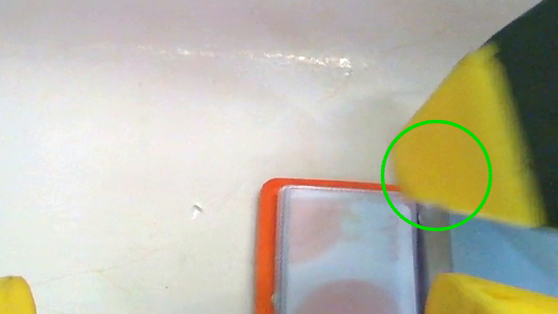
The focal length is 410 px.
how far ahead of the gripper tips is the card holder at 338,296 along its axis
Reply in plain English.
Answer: I'd say 63 mm.
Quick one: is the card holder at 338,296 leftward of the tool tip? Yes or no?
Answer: no
